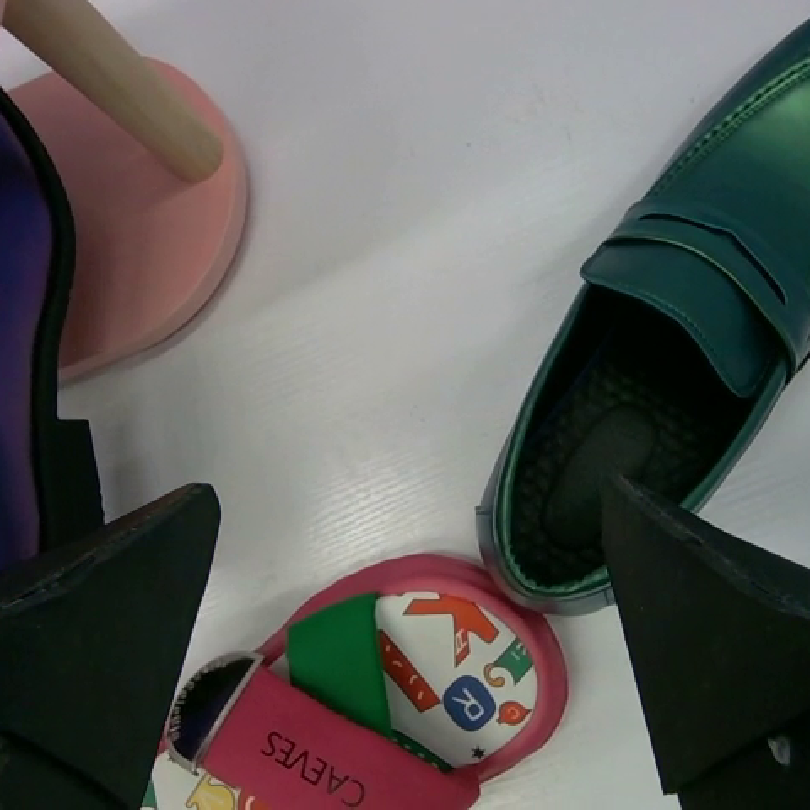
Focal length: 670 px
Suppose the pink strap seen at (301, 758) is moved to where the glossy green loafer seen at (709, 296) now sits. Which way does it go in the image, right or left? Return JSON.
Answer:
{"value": "right"}
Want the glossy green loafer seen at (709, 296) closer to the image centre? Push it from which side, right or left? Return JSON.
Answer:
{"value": "right"}
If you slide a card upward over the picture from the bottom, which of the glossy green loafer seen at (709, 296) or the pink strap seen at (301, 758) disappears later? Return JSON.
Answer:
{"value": "the glossy green loafer"}
